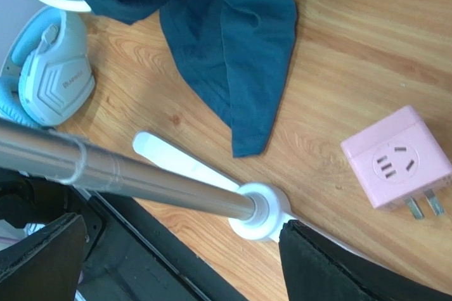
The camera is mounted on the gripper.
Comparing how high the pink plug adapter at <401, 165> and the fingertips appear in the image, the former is higher.
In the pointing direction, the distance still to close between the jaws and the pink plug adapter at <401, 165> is 11.5 centimeters.
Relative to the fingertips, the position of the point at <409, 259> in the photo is lower.
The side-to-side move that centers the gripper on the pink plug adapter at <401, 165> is 16.2 centimeters right.
